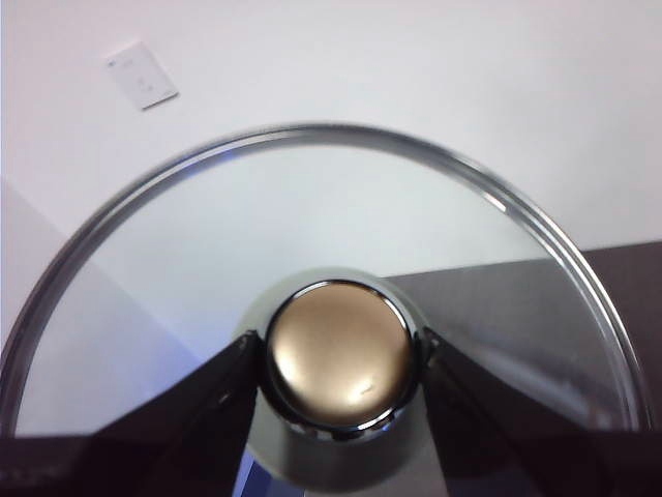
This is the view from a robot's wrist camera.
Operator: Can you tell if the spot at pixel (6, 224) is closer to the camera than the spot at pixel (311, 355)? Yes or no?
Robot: No
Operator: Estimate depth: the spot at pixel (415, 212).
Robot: 0.741 metres
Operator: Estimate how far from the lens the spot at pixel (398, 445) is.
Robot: 0.133 metres
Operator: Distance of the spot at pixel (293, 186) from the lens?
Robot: 0.775 metres
